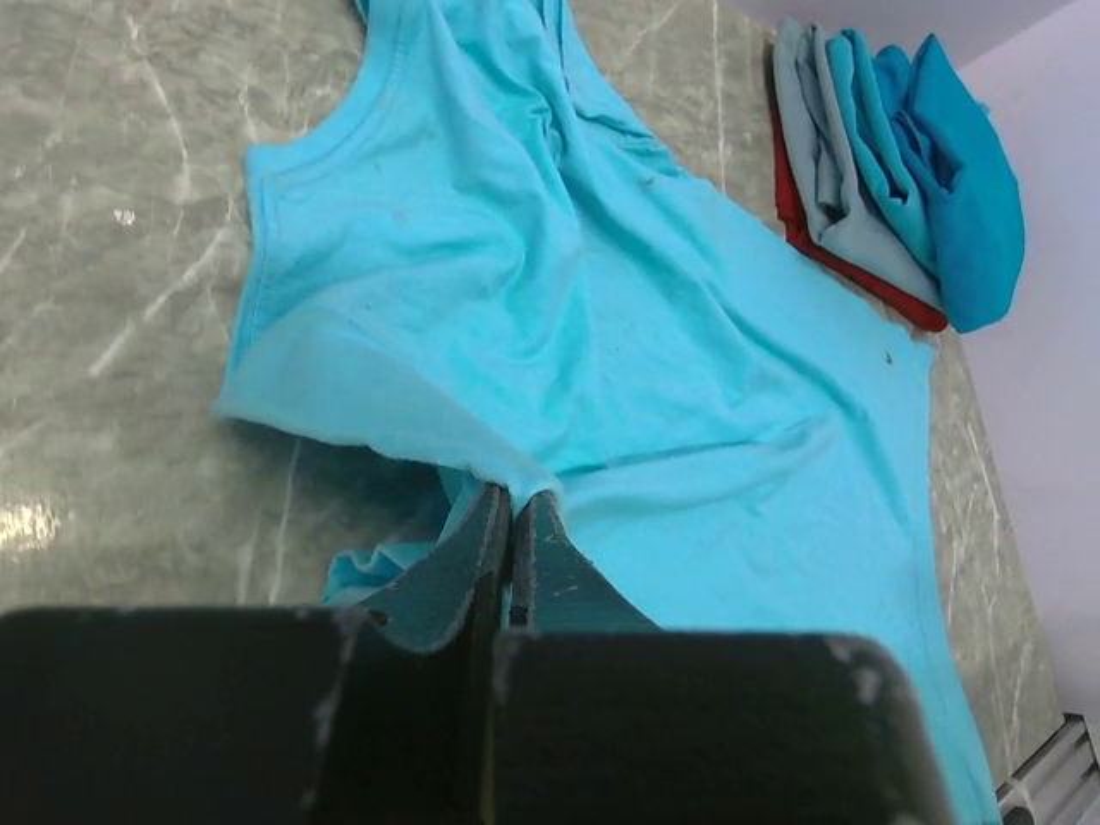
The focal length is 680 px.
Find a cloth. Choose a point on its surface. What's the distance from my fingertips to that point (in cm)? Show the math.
Where the fingertips would meet: pixel (520, 497), depth ≈ 14.9 cm
Cloth: pixel (949, 141), depth ≈ 51.6 cm
Forward = object depth − fingertip depth = 51.6 − 14.9 = 36.7 cm
Right of the fingertips ≈ 31.8 cm
Down from the fingertips ≈ -23.1 cm
Distance = √(forward² + right² + down²) = √(36.7² + 31.8² + (-23.1)²) = 53.8 cm
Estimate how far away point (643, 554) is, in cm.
38.1
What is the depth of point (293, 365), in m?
0.246
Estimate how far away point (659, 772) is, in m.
0.029
